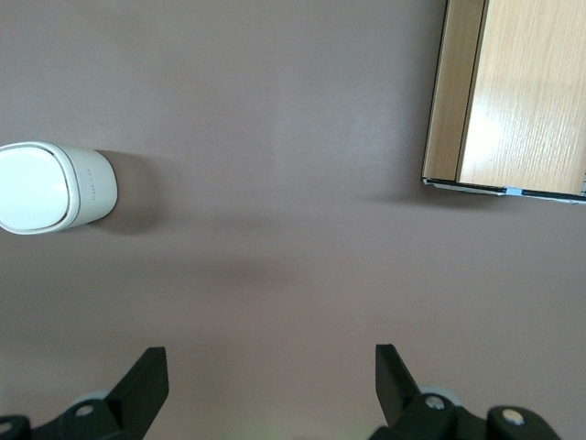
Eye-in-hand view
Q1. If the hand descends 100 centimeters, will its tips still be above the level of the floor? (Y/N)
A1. N

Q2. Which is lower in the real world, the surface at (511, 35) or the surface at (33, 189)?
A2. The surface at (33, 189)

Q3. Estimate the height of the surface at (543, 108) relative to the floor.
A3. 15.5 centimeters

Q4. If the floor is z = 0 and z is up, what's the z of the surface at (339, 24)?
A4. 0.0 centimeters

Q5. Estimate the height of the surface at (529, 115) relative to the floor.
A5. 15.5 centimeters

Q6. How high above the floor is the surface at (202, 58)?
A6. 0.0 centimeters

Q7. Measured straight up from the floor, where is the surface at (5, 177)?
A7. 13.0 centimeters

